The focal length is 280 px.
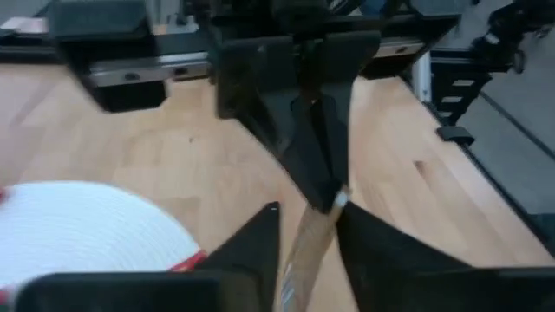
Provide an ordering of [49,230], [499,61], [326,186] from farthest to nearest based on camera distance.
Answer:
1. [499,61]
2. [49,230]
3. [326,186]

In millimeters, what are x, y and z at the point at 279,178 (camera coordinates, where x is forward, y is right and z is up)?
(332, 0, -23)

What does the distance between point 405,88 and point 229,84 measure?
48.0cm

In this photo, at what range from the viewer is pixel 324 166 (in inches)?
4.54

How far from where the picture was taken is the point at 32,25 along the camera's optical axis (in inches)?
19.80

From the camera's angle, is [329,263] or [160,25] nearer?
[329,263]

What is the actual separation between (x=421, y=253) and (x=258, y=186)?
0.264 metres

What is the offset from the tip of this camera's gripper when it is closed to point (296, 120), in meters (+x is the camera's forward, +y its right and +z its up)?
(0.005, -0.003, 0.035)

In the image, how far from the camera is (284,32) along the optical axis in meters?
0.115

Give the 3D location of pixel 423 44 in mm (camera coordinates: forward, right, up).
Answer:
(155, 80, 64)

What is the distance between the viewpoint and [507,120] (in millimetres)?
1759

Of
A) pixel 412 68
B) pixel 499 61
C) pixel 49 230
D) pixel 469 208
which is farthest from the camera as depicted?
pixel 499 61

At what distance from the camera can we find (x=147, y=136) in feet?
1.170

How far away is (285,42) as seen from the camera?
0.109m

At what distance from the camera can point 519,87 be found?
5.806ft

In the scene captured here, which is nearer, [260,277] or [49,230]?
[260,277]

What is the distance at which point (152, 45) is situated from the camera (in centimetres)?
11.5

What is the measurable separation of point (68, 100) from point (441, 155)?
1.741ft

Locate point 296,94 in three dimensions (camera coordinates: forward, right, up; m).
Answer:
(0.117, 0.007, 0.027)

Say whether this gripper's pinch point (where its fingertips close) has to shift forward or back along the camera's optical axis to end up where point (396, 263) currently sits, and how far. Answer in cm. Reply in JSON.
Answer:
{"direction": "back", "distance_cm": 4.9}

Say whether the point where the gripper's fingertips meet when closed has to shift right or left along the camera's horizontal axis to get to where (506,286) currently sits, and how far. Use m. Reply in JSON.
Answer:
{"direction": "right", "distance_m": 0.018}

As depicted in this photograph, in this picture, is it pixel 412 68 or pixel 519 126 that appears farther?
pixel 519 126

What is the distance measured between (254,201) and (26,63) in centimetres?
43.9

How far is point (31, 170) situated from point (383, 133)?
1.451 feet

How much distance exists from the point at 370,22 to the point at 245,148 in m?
0.255

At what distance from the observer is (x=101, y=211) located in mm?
276

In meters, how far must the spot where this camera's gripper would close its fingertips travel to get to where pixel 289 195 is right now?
0.209
